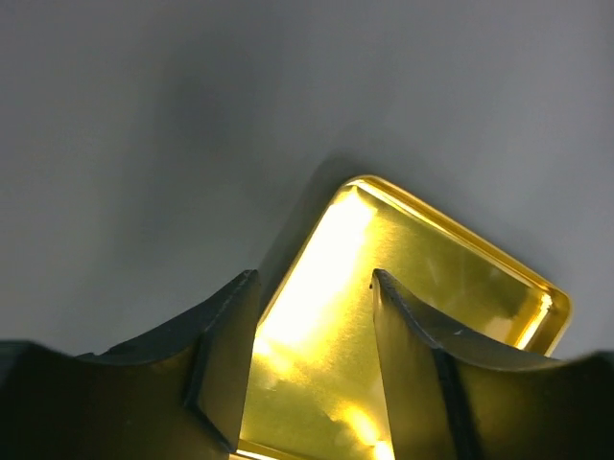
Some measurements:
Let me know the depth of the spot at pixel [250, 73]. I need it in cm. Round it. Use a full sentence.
The spot at pixel [250, 73] has a depth from the camera of 16 cm.
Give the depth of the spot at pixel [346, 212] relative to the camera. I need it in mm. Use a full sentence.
The camera is separated from the spot at pixel [346, 212] by 188 mm.
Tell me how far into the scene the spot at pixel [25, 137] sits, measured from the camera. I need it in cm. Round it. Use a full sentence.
The camera is separated from the spot at pixel [25, 137] by 15 cm.
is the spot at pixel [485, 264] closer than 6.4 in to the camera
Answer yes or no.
No.
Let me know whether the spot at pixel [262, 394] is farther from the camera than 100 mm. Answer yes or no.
Yes.
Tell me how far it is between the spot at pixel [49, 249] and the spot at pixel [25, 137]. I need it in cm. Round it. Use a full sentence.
distance from the spot at pixel [49, 249] to the spot at pixel [25, 137] is roughly 5 cm
